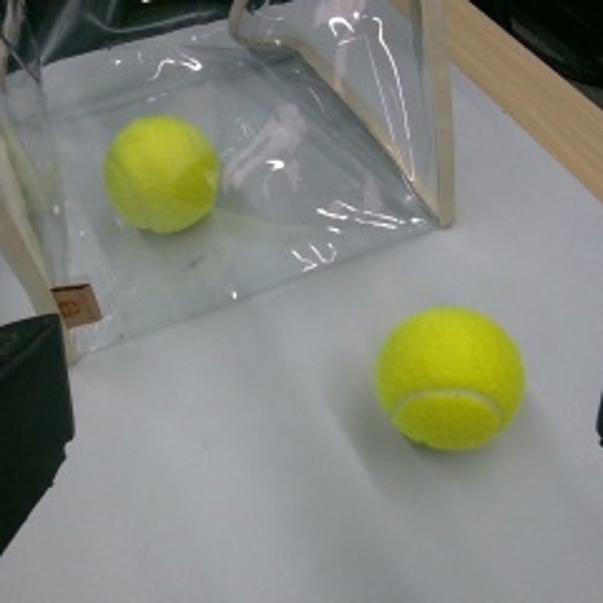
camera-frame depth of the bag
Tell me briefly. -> I'd estimate 42.7 centimetres.
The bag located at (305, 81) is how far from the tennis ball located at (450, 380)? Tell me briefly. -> Somewhere around 29.1 centimetres.
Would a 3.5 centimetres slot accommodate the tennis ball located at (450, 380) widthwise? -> Nope
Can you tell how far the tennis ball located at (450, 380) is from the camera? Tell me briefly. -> The tennis ball located at (450, 380) sits about 22.7 centimetres away.
